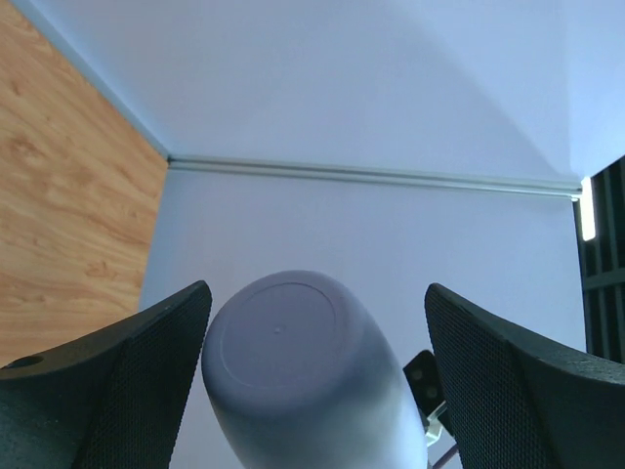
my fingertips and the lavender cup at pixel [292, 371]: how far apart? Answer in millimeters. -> about 44 millimeters
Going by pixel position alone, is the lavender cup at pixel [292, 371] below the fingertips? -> yes
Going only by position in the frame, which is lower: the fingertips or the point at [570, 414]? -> the point at [570, 414]
